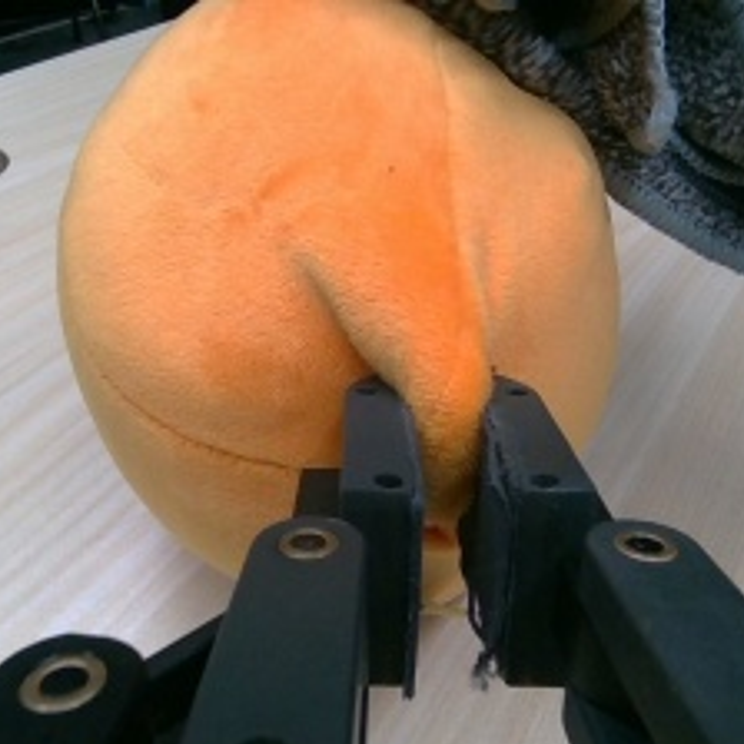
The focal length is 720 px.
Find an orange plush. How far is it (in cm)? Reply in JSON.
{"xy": [337, 214], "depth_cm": 9.7}
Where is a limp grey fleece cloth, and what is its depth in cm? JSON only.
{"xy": [685, 78], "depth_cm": 14.4}
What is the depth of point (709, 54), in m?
0.139
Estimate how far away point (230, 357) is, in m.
0.099
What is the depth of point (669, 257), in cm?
30.0
